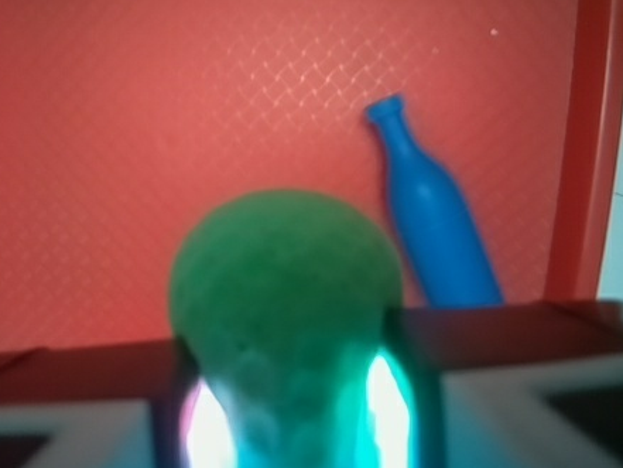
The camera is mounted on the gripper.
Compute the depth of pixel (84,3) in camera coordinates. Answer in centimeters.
roughly 21.2cm
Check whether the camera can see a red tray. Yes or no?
yes
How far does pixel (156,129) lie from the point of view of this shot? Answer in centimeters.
roughly 22.3cm
